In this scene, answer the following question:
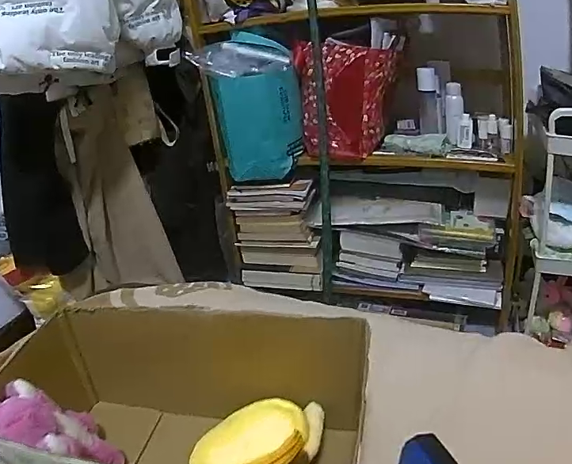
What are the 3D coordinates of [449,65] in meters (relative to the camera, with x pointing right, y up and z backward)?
(0.391, 0.394, -1.060)

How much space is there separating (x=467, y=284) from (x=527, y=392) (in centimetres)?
74.3

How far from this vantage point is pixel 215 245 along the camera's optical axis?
1266 mm

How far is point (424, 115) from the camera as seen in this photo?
1.072 metres

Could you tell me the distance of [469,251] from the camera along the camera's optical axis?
1.078m

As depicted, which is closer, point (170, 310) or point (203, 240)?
point (170, 310)

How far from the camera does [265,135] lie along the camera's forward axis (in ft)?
3.445

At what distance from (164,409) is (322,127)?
726 mm

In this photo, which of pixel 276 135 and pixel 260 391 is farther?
pixel 276 135

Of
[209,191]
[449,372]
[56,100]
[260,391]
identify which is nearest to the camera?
[260,391]

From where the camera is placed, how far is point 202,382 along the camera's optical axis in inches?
14.54

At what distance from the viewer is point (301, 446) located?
299mm

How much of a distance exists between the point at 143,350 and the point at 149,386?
0.132ft

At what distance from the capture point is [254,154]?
107.8cm

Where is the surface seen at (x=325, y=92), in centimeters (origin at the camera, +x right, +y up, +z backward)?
(8.8, 29.2, -99.6)

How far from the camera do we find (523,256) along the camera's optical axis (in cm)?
114.9

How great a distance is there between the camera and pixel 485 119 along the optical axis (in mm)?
1035

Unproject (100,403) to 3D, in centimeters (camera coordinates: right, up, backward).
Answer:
(-16.7, -15.5, -40.3)

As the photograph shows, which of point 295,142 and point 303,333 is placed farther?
point 295,142

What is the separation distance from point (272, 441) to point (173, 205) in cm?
99.1

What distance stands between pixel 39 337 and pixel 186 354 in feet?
0.381

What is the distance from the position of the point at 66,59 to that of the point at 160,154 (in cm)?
45.7

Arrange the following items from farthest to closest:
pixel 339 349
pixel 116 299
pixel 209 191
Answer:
1. pixel 209 191
2. pixel 116 299
3. pixel 339 349
